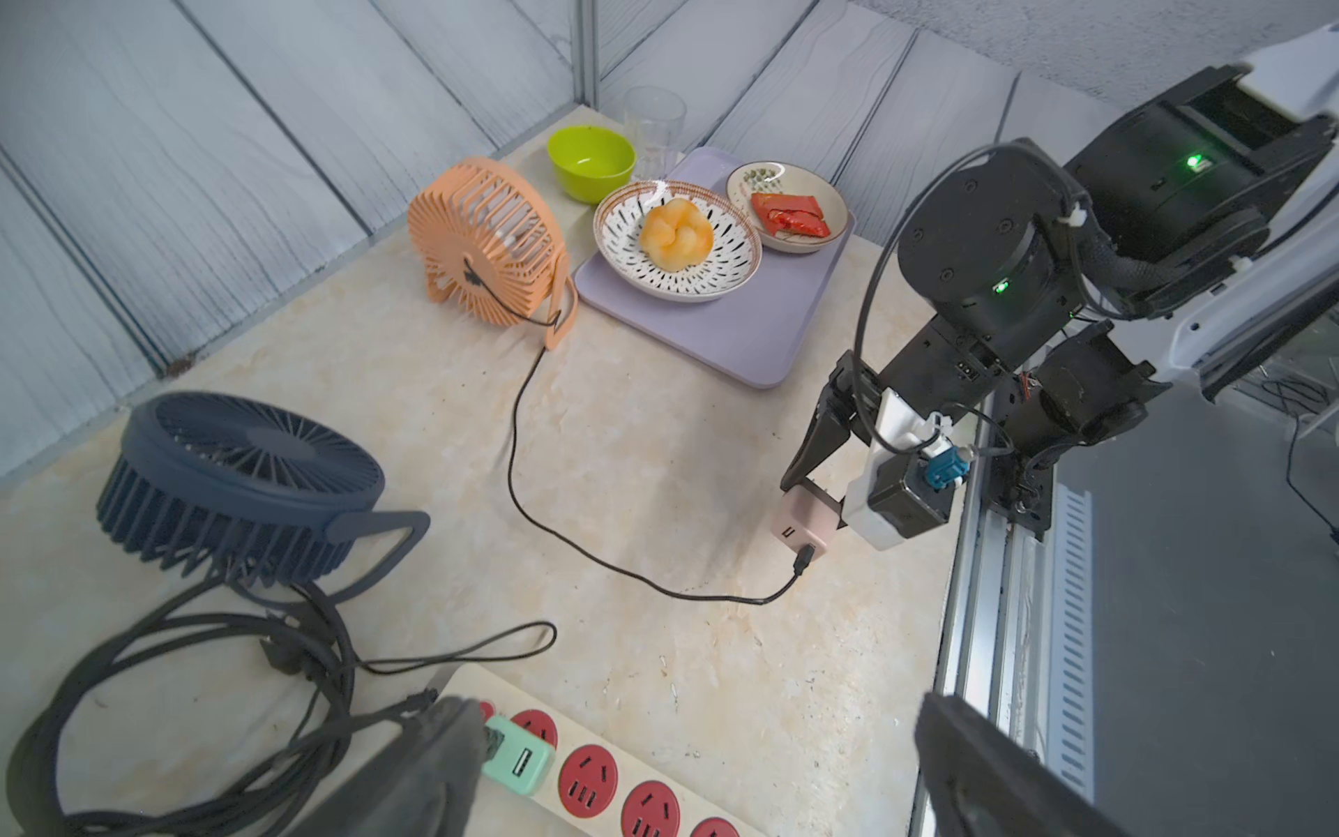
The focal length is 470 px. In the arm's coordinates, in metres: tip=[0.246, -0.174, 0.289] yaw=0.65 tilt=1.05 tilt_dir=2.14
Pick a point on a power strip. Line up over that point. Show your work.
Power strip: pixel (625, 797)
Spot straight below the gripper: (628, 748)
Error right in the image ≈ 0.000 m
Error up in the image ≈ -0.025 m
Image right, in the arm's axes = (cos(yaw), sin(yaw)) = (cos(0.65), sin(0.65)) = (0.796, 0.605)
Image up, in the arm's axes = (-sin(yaw), cos(yaw)) = (-0.605, 0.796)
Move = error right × image right + error up × image up = 0.000 × (0.796, 0.605) + (-0.025) × (-0.605, 0.796) = (0.015, -0.020) m
New position = tip + move = (0.246, -0.174) + (0.015, -0.020) = (0.261, -0.194) m
Length of the move = √(0.015² + (-0.020)²) = 0.025 m
Lined up before moving (within 0.02 m)? 0.025 ≥ 0.02, so no
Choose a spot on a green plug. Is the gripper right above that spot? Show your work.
Green plug: pixel (518, 762)
Spot straight below the gripper: (628, 748)
Error right in the image ≈ -0.061 m
Error up in the image ≈ -0.008 m
Image right, in the arm's axes = (cos(yaw), sin(yaw)) = (cos(0.65), sin(0.65)) = (0.796, 0.605)
Image up, in the arm's axes = (-sin(yaw), cos(yaw)) = (-0.605, 0.796)
Move = error right × image right + error up × image up = -0.061 × (0.796, 0.605) + (-0.008) × (-0.605, 0.796) = (-0.044, -0.043) m
New position = tip + move = (0.246, -0.174) + (-0.044, -0.043) = (0.202, -0.217) m
Length of the move = √((-0.044)² + (-0.043)²) = 0.062 m
Lined up (within 0.02 m)? 0.062 ≥ 0.02, so no
